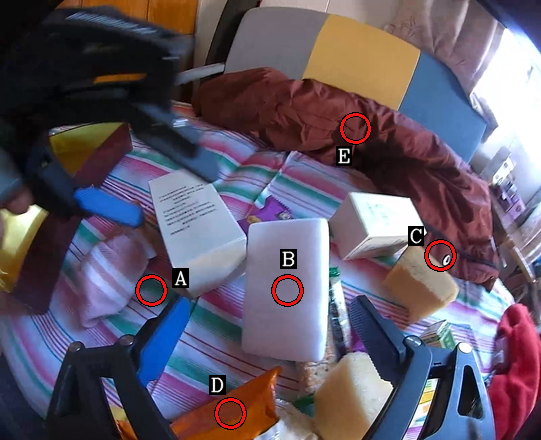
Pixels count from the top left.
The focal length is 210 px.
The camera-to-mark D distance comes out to 0.08 meters.
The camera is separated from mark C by 0.22 meters.
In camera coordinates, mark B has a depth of 0.13 meters.
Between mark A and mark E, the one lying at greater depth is mark E.
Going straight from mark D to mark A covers 0.12 meters.
